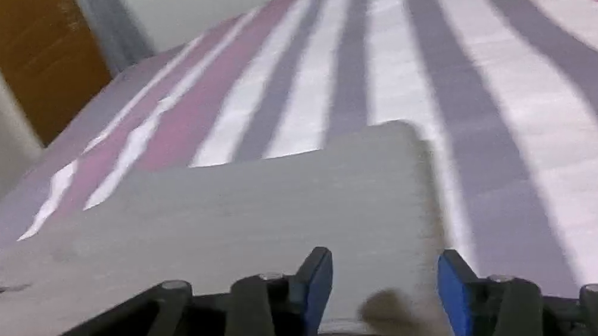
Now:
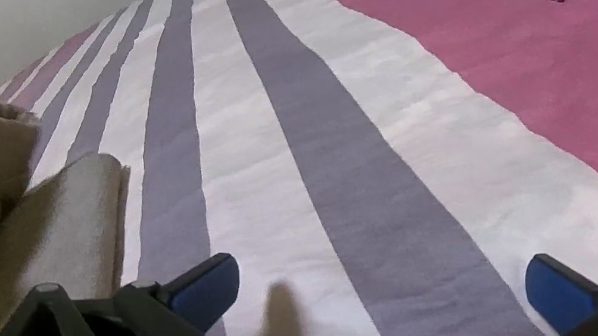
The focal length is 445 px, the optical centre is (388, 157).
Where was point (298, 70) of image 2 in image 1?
out of view
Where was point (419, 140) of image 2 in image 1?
out of view
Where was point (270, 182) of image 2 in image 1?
out of view
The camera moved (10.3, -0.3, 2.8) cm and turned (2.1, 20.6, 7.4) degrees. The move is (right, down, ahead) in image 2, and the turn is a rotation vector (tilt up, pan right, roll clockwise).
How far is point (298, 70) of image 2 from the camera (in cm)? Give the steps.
In image 1: out of view, so can't triangulate
Depth: about 33.1 cm
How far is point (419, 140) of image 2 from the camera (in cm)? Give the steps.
In image 1: out of view, so can't triangulate
Depth: about 22.7 cm
